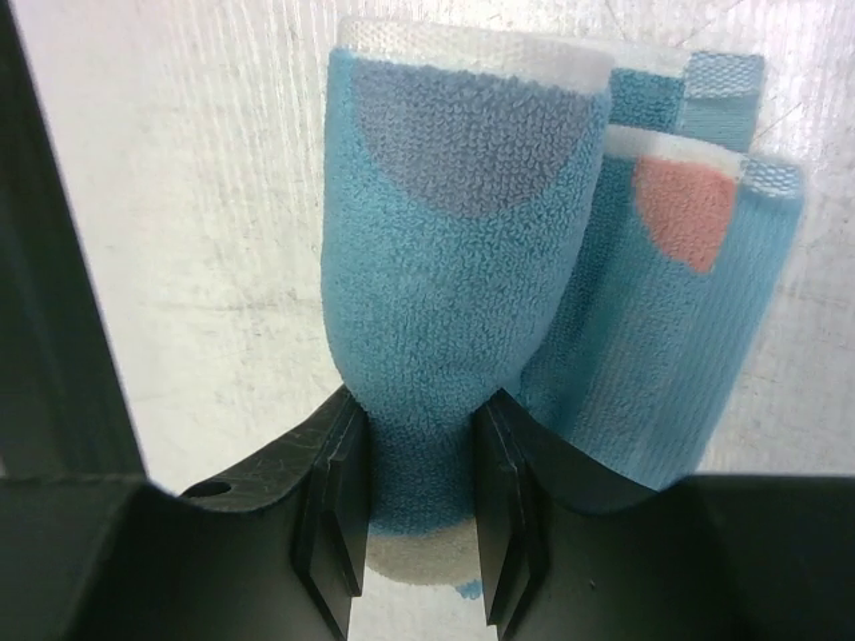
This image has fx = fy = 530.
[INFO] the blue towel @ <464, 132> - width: 0.049m.
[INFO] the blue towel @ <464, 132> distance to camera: 0.088m.
